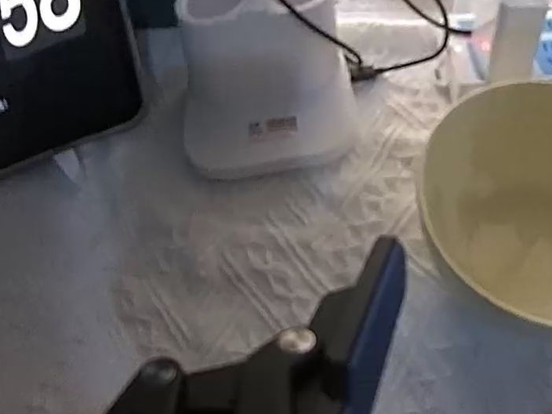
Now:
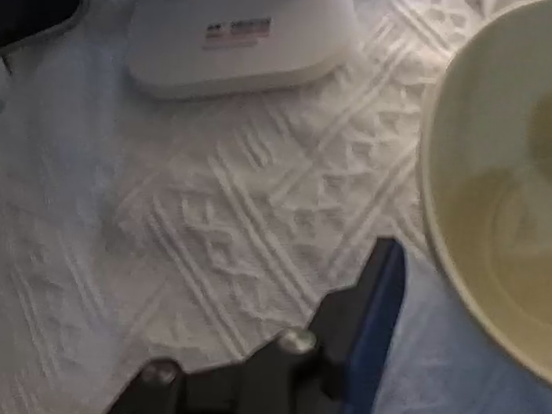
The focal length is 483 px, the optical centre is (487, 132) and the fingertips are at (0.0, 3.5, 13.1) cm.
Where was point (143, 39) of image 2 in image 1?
[199, 135]
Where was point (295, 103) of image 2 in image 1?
[322, 177]
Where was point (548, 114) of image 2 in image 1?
[500, 165]
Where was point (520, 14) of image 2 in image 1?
[477, 99]
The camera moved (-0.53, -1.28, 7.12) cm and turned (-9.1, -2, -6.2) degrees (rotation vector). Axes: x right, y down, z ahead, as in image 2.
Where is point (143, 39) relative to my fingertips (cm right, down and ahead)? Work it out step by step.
Match in image 1: (199, 135)
Lens distortion: too large to triangulate
Depth by eye ~ 15.8 cm
Right of the camera ~ -14.1 cm
Down from the camera ~ -3.8 cm
From the fingertips = (right, down, depth) - fingertips = (-14.1, -3.8, 15.8) - (0.0, 3.5, 13.1) = (-14.1, -7.3, 2.7) cm
Is that point where the fingertips would close? no
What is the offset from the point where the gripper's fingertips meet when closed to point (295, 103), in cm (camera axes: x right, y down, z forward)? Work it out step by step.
Match in image 1: (322, 177)
Lens distortion: large, but it mostly cancels out here
Corrected for the turn = (322, 177) rotated by (9.1, 2, 6.2) degrees = (341, 83)
Shift in x = 341 - 295 = 46 px
Pixels from centre = 341 - 487 = -146 px
Depth = (focal length * move right - pixels from centre * move ahead) / shift = (483 * (-0.53) - (-146) * 7.12) / 46 = (-255.99 - (-1039.52)) / 46 = 783.53 / 46 = 17.0 cm
Right of the camera ~ -7.1 cm
Down from the camera ~ -1.0 cm
From the fingertips = (right, down, depth) - fingertips = (-7.1, -1.0, 17.0) - (0.0, 3.5, 13.1) = (-7.1, -4.5, 3.9) cm
Is that point where the fingertips would close? no
